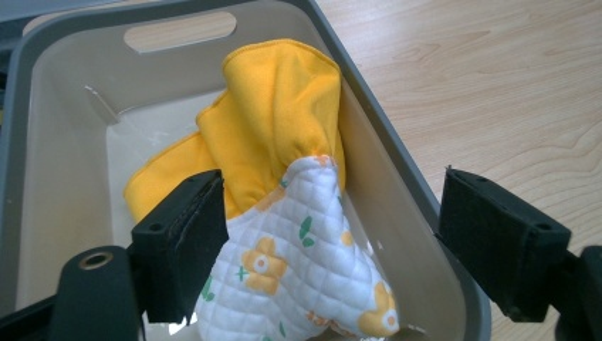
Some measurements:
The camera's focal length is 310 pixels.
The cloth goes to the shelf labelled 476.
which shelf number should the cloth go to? The cloth should go to shelf 476.
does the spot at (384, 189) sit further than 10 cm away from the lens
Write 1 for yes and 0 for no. 1
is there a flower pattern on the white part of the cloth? Yes, it has flowers
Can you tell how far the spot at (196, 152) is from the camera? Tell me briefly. Maybe 21.1 cm.
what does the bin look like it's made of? Plastic
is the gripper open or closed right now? The gripper is open.
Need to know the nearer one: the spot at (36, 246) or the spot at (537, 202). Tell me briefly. I'd say the spot at (36, 246).
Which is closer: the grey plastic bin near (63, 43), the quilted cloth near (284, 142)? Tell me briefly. The nearer one is the quilted cloth.
